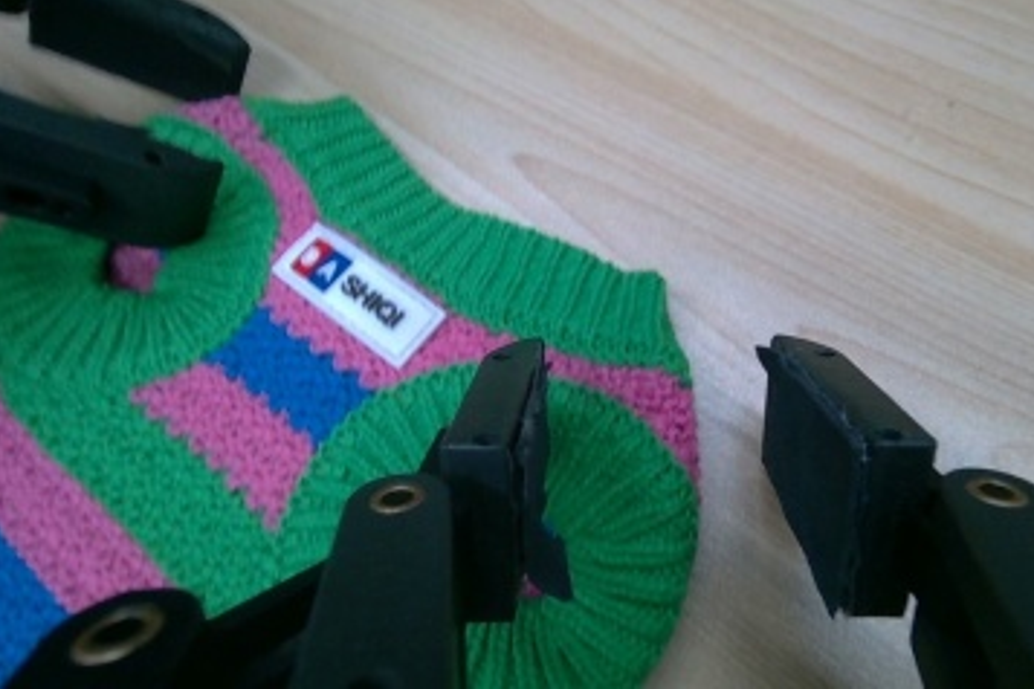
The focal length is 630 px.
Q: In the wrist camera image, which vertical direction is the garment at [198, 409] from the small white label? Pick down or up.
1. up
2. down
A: 2
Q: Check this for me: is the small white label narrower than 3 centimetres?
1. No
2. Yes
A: 2
